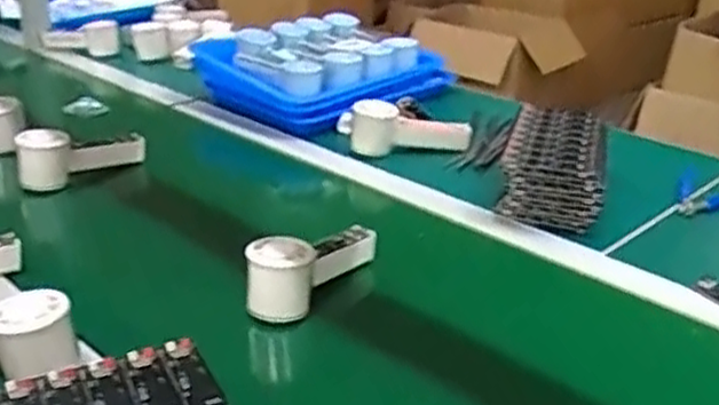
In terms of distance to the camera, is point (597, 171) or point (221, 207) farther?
point (221, 207)

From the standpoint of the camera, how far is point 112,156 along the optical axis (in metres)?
1.05

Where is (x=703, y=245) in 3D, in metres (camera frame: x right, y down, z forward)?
(0.366, 0.046, 0.897)

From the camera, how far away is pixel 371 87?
1.30 m

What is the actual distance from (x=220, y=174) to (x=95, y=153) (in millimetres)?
160

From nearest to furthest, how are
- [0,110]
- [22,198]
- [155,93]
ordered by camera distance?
[22,198] < [0,110] < [155,93]

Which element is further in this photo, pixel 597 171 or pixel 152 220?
pixel 152 220

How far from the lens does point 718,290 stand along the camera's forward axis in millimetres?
779

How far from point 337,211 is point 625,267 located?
434mm

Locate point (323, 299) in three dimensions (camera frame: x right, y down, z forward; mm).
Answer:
(-33, 89, 771)

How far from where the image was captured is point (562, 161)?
89.4cm

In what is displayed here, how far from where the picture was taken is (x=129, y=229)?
109.6 centimetres

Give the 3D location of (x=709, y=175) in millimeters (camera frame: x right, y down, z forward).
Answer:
(436, -34, 1050)

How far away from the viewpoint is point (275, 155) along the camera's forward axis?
3.719 ft

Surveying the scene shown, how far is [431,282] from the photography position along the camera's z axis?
38.48 inches

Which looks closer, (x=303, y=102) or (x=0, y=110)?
(x=0, y=110)

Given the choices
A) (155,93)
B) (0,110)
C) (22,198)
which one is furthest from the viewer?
(155,93)

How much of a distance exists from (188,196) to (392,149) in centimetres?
27.2

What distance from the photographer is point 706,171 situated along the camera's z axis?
41.58 inches

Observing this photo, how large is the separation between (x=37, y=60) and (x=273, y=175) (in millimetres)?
1082

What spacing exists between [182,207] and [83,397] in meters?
0.60

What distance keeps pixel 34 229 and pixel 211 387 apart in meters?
0.63

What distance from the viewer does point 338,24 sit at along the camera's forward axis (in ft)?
4.69
